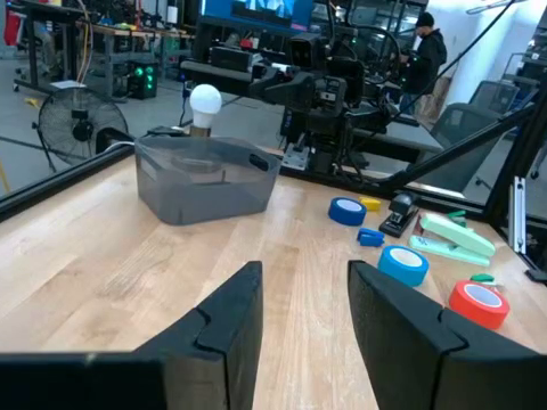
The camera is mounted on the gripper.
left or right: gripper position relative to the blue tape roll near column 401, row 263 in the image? left
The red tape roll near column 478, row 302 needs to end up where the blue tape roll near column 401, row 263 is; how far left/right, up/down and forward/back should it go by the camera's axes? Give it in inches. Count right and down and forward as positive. -2.9, -1.5, +1.8
